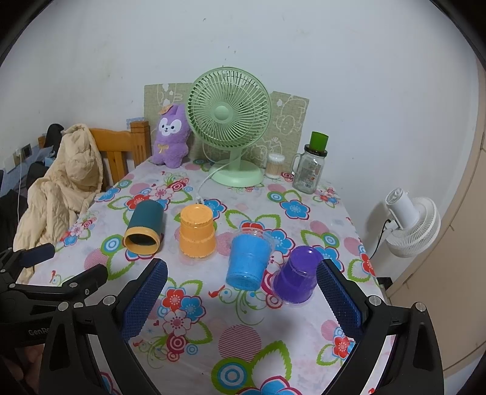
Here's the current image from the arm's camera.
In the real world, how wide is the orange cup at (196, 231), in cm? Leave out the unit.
5.8
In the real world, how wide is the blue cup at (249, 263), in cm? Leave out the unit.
5.9
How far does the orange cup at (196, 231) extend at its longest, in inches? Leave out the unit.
3.6
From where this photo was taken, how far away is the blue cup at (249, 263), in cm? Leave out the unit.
26.1
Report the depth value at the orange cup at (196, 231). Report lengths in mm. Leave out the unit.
282
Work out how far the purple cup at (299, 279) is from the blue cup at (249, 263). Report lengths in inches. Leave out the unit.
3.0
